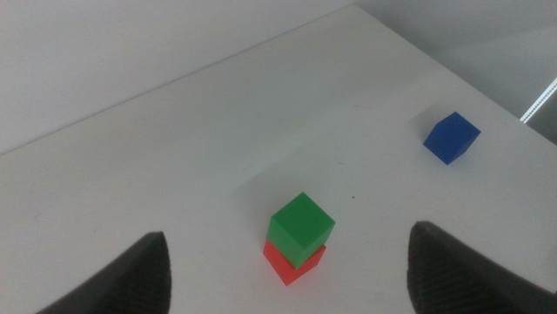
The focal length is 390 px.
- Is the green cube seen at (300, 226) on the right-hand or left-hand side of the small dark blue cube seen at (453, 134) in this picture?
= left
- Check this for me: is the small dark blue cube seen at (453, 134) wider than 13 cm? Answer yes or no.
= No
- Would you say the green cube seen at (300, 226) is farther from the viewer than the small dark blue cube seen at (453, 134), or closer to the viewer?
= closer
